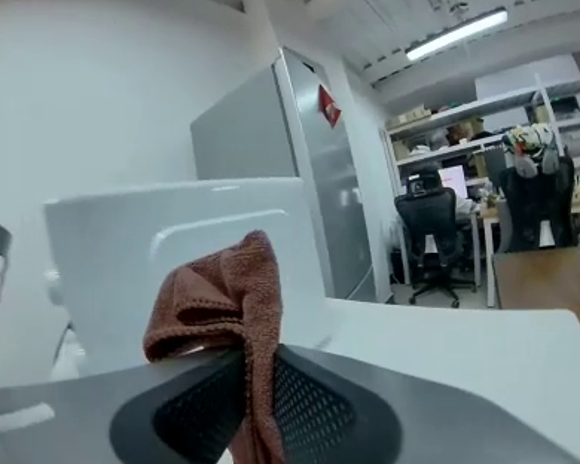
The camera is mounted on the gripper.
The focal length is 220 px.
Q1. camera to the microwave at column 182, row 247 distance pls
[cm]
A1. Roughly 18.8 cm.

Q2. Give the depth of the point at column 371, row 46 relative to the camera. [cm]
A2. Roughly 233.5 cm.

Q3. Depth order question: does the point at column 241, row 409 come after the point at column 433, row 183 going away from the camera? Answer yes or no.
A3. No.

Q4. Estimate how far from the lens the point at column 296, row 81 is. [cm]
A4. Roughly 65.8 cm.

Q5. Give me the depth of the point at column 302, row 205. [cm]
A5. Roughly 31.0 cm.

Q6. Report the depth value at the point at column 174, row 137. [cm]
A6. Roughly 99.9 cm.

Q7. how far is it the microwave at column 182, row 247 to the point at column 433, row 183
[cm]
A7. Roughly 207.5 cm.

